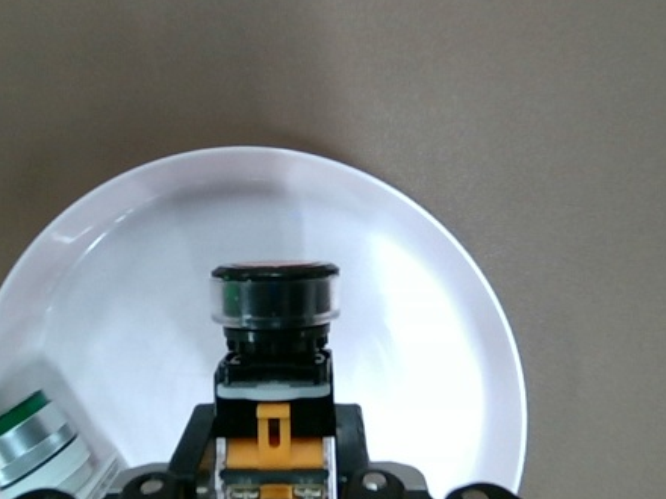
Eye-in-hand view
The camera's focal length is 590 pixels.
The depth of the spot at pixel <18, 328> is 19.3 centimetres.
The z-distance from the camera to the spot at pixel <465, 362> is 20.3 centimetres.
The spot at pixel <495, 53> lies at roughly 20.1 centimetres from the camera.
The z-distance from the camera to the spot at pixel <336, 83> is 20.0 centimetres.
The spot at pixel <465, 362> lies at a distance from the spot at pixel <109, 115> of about 14.9 centimetres.
